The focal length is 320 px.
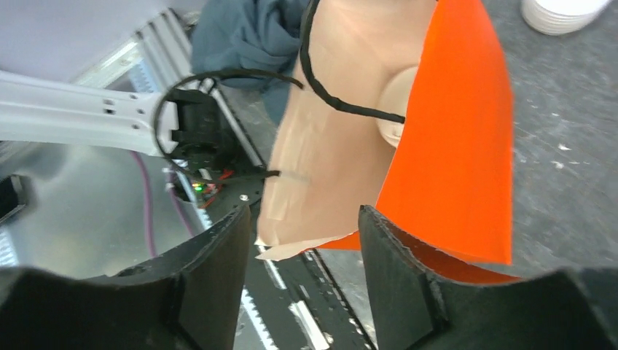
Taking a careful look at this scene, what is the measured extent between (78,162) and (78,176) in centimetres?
2.5

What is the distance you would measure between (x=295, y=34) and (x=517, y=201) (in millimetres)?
387

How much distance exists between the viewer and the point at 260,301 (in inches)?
17.76

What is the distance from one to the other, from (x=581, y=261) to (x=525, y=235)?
0.066 meters

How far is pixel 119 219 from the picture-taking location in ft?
1.721

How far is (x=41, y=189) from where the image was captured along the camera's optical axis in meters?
0.571

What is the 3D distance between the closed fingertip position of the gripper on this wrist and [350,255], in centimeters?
31.2

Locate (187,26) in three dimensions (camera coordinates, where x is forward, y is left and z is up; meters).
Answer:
(0.589, 0.226, 0.281)

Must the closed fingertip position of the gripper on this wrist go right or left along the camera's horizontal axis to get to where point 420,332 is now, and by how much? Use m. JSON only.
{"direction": "right", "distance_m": 0.027}

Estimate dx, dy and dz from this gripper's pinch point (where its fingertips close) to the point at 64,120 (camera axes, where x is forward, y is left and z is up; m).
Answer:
(0.150, 0.231, 0.070)

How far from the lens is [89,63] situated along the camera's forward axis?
0.600 metres

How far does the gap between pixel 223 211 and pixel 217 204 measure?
0.015 metres

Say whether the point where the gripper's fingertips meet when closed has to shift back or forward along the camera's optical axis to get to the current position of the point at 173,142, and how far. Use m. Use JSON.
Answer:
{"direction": "forward", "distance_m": 0.203}

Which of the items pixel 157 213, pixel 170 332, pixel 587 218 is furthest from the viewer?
pixel 157 213

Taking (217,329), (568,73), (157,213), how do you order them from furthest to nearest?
(157,213), (568,73), (217,329)

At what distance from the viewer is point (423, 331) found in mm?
68

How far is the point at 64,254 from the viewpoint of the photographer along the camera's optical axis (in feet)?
1.751

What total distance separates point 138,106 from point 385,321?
1.123 feet

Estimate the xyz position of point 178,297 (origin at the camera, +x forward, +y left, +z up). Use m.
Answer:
(0.066, 0.027, -0.026)

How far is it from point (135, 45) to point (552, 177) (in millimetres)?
714

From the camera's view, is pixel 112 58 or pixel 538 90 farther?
pixel 112 58

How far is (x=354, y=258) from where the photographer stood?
1.440ft

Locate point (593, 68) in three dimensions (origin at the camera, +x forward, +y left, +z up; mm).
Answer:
(420, -384, 145)

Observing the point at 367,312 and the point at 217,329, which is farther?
the point at 367,312

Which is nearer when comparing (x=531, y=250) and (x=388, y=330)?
(x=388, y=330)

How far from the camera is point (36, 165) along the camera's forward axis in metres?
0.583

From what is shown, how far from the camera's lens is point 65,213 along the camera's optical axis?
550mm
